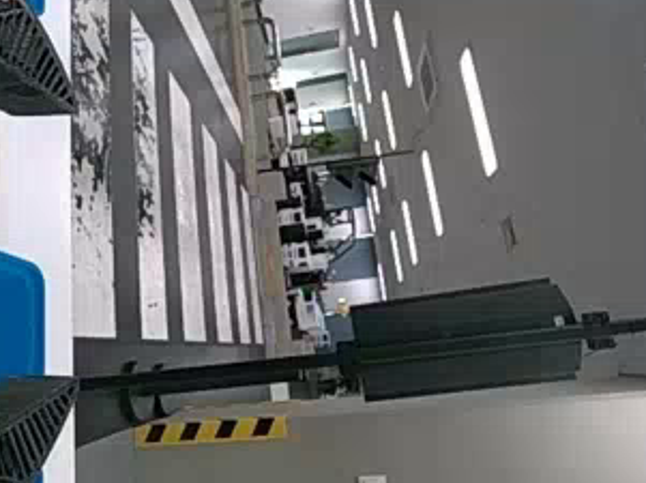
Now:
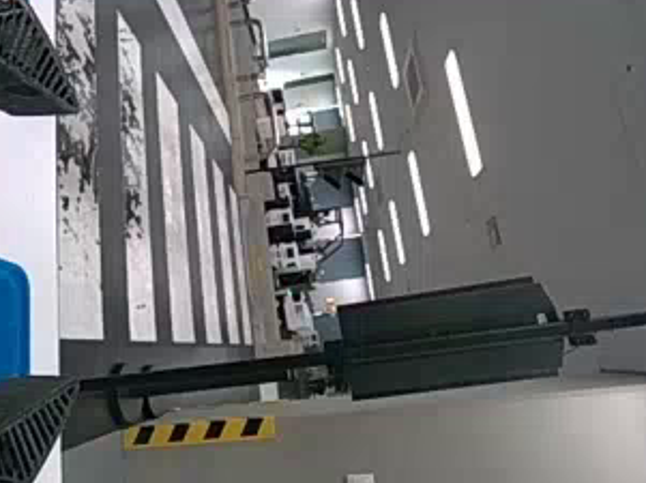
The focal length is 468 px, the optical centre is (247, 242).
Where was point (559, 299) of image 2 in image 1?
[574, 301]
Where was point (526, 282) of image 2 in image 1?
[544, 283]
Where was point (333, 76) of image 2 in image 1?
[346, 75]
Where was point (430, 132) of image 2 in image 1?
[444, 131]
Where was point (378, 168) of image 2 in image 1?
[391, 168]
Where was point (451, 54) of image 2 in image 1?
[466, 53]
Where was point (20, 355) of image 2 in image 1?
[35, 353]
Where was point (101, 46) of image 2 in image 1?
[115, 45]
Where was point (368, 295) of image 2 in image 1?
[379, 295]
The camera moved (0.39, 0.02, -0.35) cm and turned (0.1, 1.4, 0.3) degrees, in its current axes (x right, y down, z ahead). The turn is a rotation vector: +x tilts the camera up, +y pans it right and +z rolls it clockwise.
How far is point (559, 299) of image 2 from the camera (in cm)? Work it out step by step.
Same point in image 1: (574, 301)
Lens distortion: small
Corrected for the turn = (574, 301) rotated by (-0.1, -1.4, -0.3) degrees = (558, 299)
Parallax in x = 558 - 559 = -1 px, too small to triangulate
Estimated depth ≈ 318.5 cm
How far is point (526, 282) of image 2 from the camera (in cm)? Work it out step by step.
Same point in image 1: (544, 283)
Lens distortion: small
Corrected for the turn = (544, 283) rotated by (-0.1, -1.4, -0.3) degrees = (528, 282)
Parallax in x = 528 - 526 = 2 px, too small to triangulate
Estimated depth ≈ 162.8 cm
